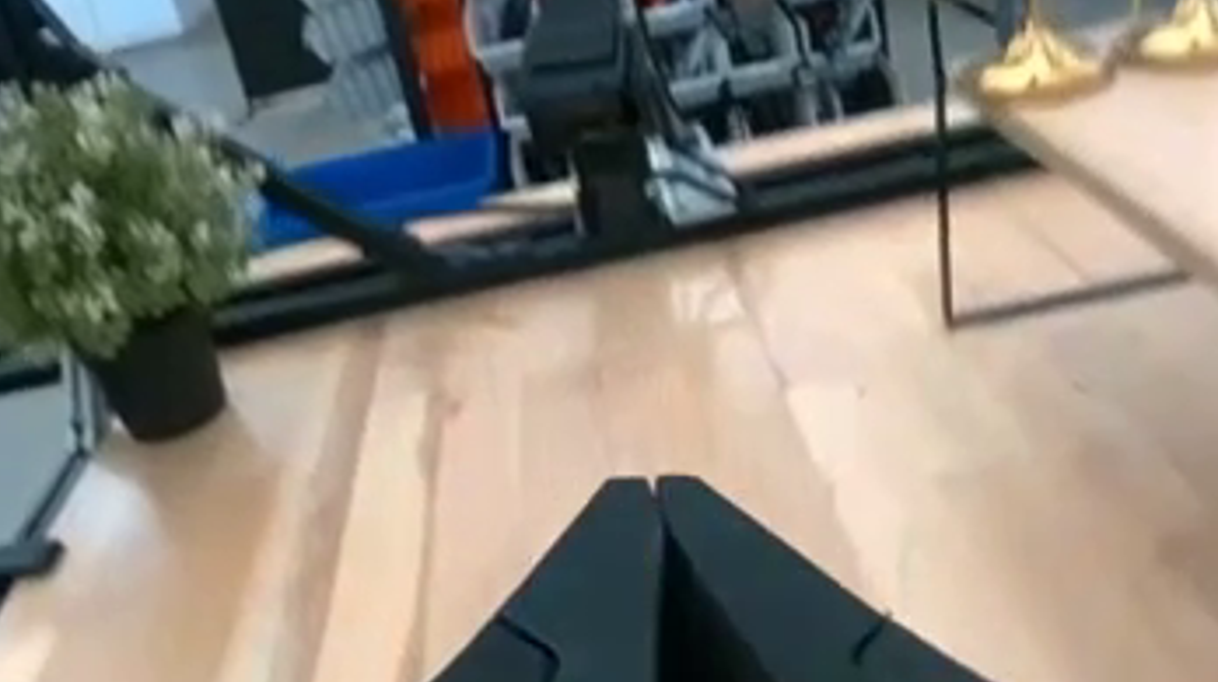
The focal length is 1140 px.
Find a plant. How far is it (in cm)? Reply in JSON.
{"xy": [99, 215], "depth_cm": 61.2}
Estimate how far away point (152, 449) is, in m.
0.72
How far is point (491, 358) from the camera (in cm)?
72.4
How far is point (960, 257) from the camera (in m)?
0.70
